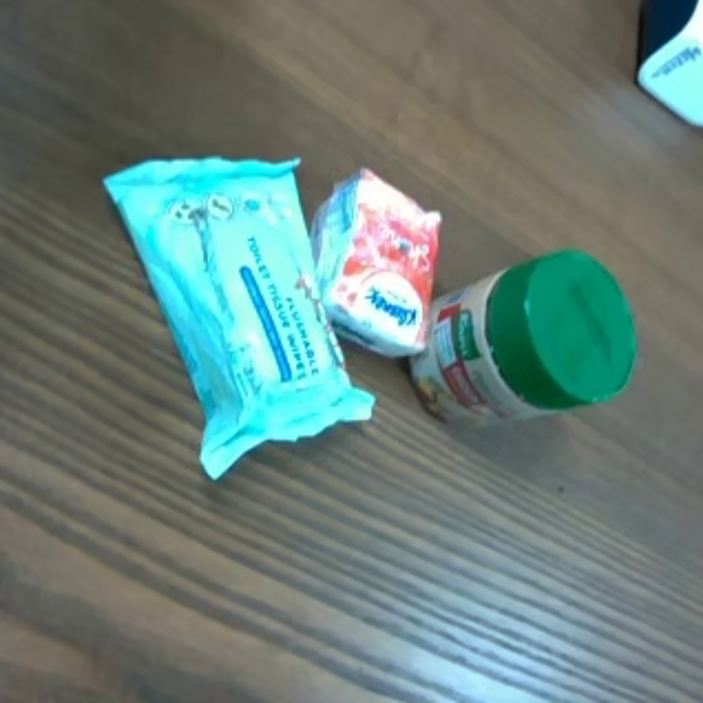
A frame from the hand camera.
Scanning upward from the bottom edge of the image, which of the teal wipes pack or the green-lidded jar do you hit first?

The green-lidded jar.

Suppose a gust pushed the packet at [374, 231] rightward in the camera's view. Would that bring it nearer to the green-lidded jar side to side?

Yes.

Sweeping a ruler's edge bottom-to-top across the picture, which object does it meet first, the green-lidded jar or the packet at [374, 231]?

The green-lidded jar.

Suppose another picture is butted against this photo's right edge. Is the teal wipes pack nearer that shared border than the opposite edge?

No.

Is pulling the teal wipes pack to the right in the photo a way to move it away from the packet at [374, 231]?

No.

